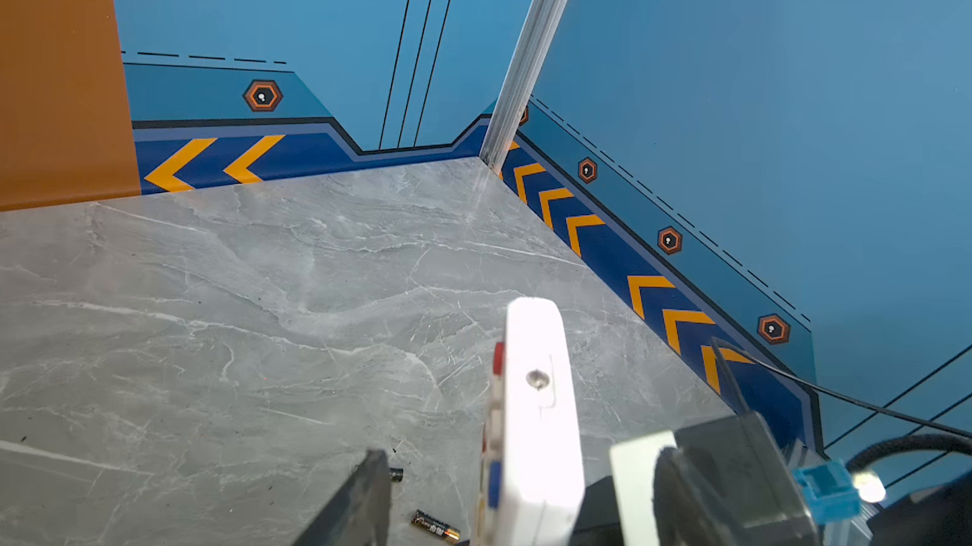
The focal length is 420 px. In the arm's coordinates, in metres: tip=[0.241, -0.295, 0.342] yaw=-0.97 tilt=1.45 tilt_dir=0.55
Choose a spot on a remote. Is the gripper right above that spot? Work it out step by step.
Remote: at (534, 450)
Going straight down, the gripper lands at: (521, 475)
Error right in the image: about -0.005 m (as if seen from straight overhead; perspective puts the point's pixel right of the landing spot)
Error up in the image: about -0.005 m (as if seen from straight overhead; perspective puts the point's pixel above the landing spot)
Image right, in the arm's axes = (cos(yaw), sin(yaw)) = (cos(-0.97), sin(-0.97)) = (0.565, -0.825)
Image up, in the arm's axes = (-sin(yaw), cos(yaw)) = (0.825, 0.565)
Move = error right * image right + error up * image up = -0.005 * (0.565, -0.825) + (-0.005) * (0.825, 0.565) = (-0.007, 0.001) m
Goal = tip + move = (0.241, -0.295) + (-0.007, 0.001) = (0.234, -0.294) m
Distance to move = sqrt((-0.007)^2 + 0.001^2) = 0.007 m
Lined up (within 0.02 m)? 0.007 < 0.02, so yes
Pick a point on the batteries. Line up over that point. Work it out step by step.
Batteries: at (437, 526)
Going straight down, the gripper lands at: (521, 475)
Error right in the image: about 0.054 m (as if seen from straight overhead; perspective puts the point's pixel left of the landing spot)
Error up in the image: about 0.122 m (as if seen from straight overhead; perspective puts the point's pixel below the landing spot)
Image right, in the arm's axes = (cos(yaw), sin(yaw)) = (cos(-0.97), sin(-0.97)) = (0.565, -0.825)
Image up, in the arm's axes = (-sin(yaw), cos(yaw)) = (0.825, 0.565)
Move = error right * image right + error up * image up = 0.054 * (0.565, -0.825) + 0.122 * (0.825, 0.565) = (0.131, 0.024) m
Goal = tip + move = (0.241, -0.295) + (0.131, 0.024) = (0.372, -0.271) m
Distance to move = sqrt(0.131^2 + 0.024^2) = 0.133 m
Lined up already (within 0.02 m)? 0.133 >= 0.02, so no
